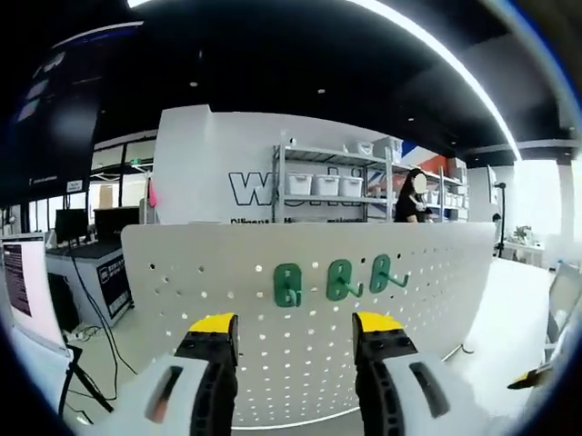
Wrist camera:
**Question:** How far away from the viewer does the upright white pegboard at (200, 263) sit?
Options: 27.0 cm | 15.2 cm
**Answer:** 15.2 cm

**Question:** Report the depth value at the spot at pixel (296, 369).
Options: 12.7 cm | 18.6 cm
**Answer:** 18.6 cm

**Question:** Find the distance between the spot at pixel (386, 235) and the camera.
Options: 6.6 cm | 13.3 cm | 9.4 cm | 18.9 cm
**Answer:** 18.9 cm

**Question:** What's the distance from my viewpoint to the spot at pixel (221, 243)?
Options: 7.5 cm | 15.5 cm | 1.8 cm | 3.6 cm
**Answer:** 15.5 cm

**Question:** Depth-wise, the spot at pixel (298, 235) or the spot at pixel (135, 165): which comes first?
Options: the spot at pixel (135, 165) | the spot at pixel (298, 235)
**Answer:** the spot at pixel (298, 235)

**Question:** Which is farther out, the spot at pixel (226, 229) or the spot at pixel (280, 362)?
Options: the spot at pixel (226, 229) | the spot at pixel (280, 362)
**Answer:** the spot at pixel (280, 362)

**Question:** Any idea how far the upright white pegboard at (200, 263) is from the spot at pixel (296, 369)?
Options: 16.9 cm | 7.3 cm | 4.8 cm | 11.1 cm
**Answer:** 16.9 cm

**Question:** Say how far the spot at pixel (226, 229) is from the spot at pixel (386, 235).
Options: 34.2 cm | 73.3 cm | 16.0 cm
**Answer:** 16.0 cm

